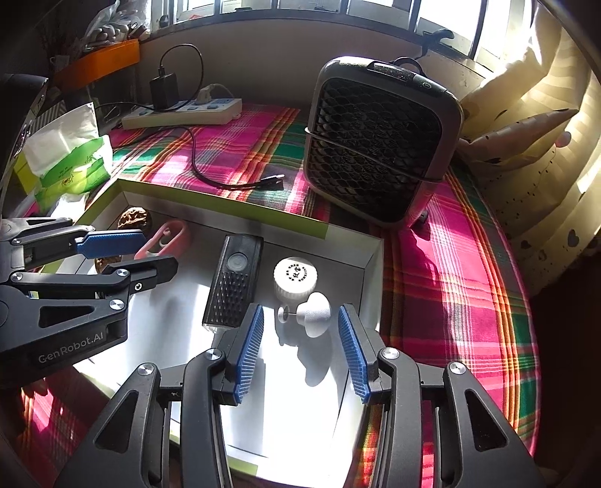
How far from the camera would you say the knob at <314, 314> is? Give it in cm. Roughly 12.2cm
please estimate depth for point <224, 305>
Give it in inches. Roughly 4.7in
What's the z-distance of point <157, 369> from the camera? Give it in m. Roughly 0.065m
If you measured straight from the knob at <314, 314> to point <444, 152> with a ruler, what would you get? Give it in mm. Roughly 134mm
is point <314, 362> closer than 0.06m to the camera No
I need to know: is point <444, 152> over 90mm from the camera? Yes
